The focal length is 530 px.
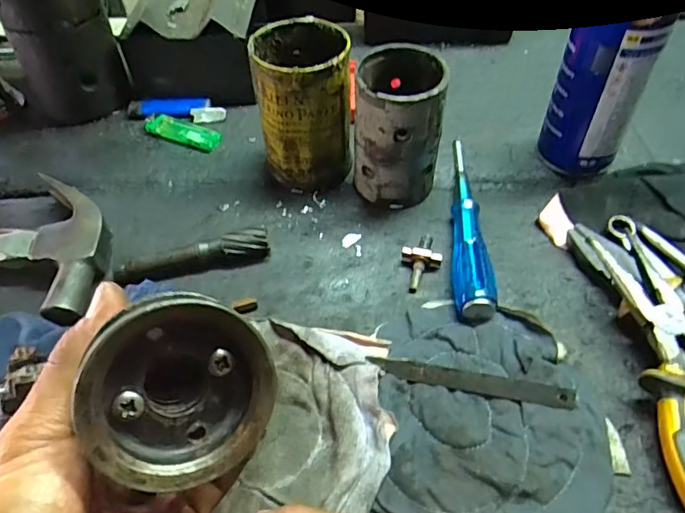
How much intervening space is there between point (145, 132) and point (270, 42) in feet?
0.574

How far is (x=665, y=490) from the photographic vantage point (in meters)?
0.280

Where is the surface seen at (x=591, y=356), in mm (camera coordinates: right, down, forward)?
(160, 64, 338)

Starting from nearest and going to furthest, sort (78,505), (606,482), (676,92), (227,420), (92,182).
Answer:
1. (78,505)
2. (227,420)
3. (606,482)
4. (92,182)
5. (676,92)

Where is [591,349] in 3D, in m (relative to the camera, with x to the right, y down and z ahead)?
(0.162, 0.060, 0.342)

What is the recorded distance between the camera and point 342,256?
0.406 m

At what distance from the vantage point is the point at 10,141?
0.511 meters

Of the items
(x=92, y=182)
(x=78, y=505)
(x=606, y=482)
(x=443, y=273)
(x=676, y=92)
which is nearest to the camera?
(x=78, y=505)

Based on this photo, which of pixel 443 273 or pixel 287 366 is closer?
pixel 287 366

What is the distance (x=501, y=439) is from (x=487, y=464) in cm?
1.9

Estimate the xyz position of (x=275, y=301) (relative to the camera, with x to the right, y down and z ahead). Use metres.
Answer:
(-0.049, 0.033, 0.383)

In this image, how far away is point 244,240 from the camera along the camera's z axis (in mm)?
395

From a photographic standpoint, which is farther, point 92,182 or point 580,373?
point 92,182

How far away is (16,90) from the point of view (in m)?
0.551

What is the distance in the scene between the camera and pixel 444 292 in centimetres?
37.9

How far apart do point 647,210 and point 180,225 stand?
0.372 metres

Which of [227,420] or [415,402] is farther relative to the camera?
[415,402]

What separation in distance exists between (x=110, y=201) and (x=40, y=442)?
30.3 centimetres

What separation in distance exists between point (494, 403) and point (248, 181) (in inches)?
10.88

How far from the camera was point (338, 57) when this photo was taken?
1.230 feet

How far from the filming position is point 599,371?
330mm

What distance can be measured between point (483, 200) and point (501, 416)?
199 millimetres

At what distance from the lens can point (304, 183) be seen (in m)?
0.447
